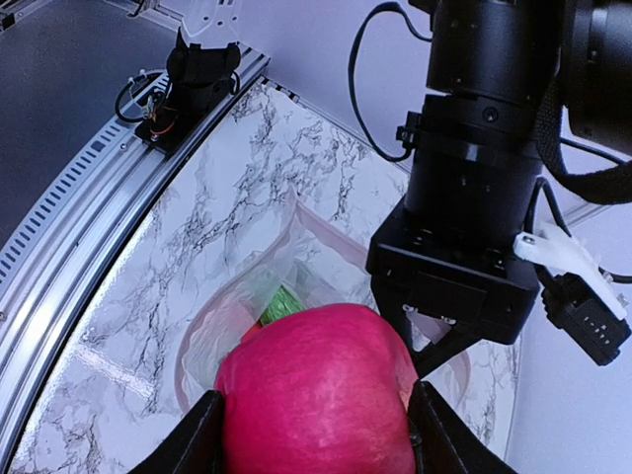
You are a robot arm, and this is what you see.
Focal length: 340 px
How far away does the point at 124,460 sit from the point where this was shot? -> About 27.1 centimetres.
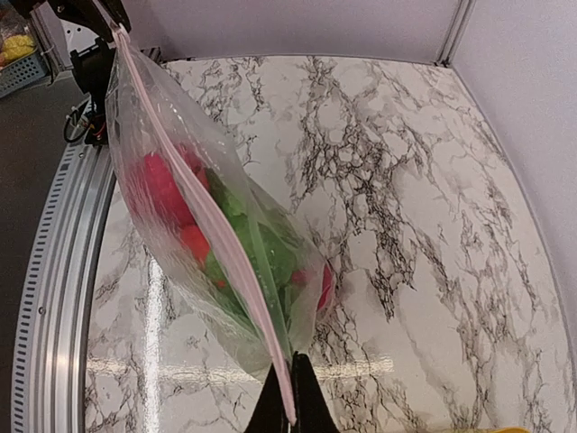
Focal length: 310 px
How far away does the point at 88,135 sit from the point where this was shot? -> About 48.0 centimetres.
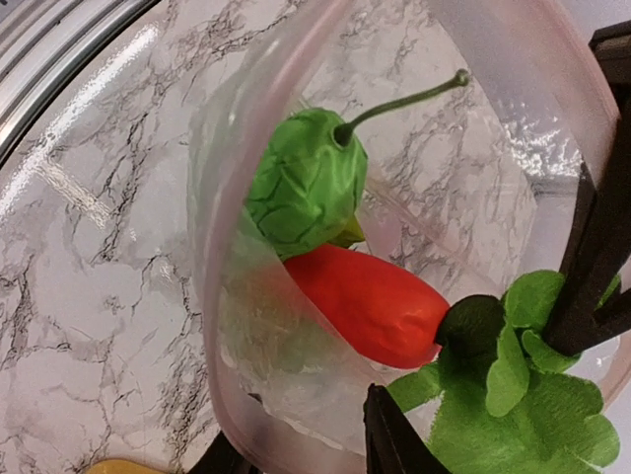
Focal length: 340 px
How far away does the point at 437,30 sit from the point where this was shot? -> About 43.4 centimetres.
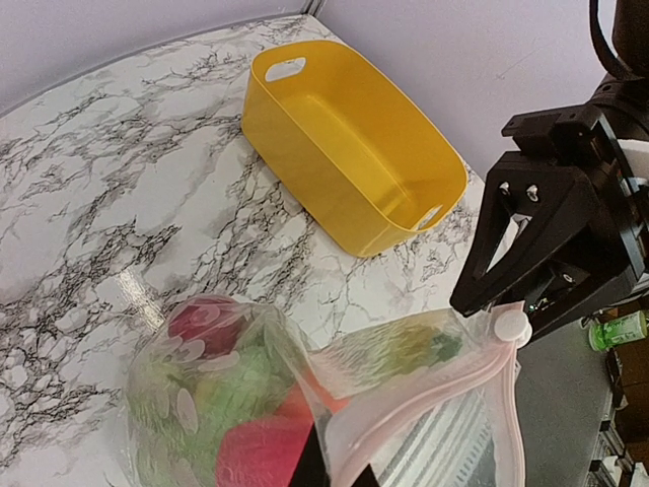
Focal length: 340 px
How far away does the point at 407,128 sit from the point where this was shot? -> About 49.5 centimetres.
